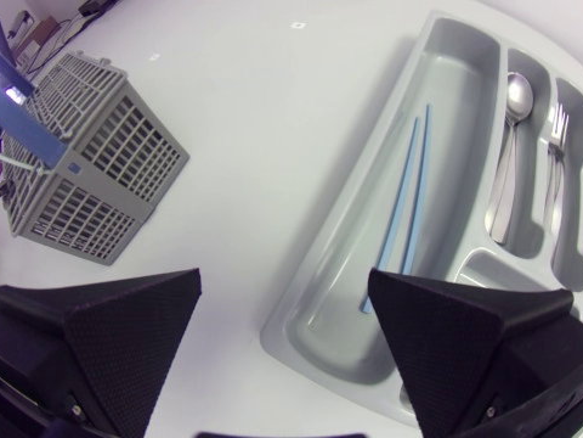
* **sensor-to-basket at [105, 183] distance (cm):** 17.7
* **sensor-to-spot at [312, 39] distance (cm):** 29.2
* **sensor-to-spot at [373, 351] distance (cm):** 17.3
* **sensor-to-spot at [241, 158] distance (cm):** 24.8
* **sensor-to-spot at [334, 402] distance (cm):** 16.8
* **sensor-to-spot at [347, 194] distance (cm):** 16.9
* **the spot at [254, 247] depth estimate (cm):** 21.7
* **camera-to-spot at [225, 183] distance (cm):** 24.2
